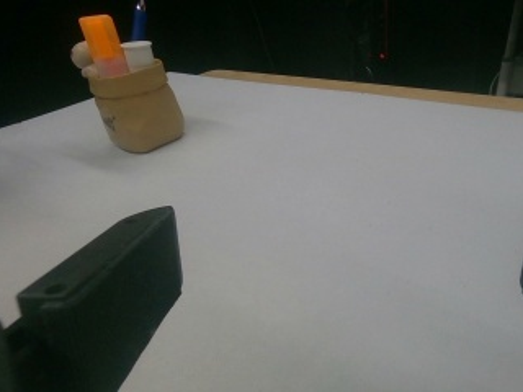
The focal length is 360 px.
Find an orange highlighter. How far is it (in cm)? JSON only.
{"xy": [97, 25], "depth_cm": 31.4}
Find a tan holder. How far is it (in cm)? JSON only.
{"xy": [136, 102], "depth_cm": 33.5}
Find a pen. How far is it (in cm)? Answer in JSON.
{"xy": [141, 31], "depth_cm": 36.7}
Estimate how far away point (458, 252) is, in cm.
20.0
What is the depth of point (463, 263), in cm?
19.2
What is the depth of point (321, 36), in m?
1.57
